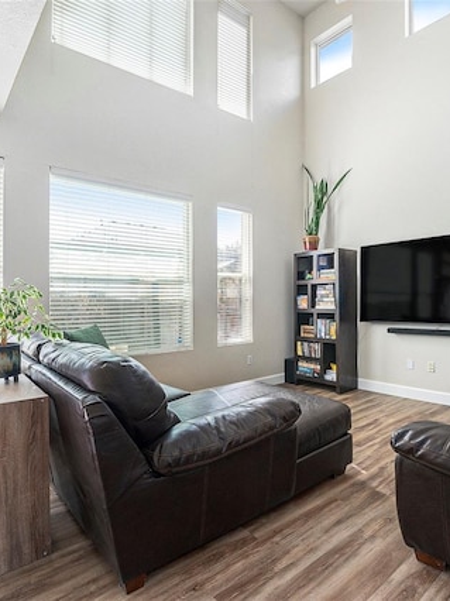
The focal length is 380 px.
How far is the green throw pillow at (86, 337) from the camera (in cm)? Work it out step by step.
Edges: (63, 332), (106, 340)
Actual size ≈ 34.7 cm
Size in pixels = √((106 - 63)² + (340 - 332)²) = 44 px
Depth = focal length · actual size / size in pixels = 380 · 34.7 / 44 = 299.7 cm
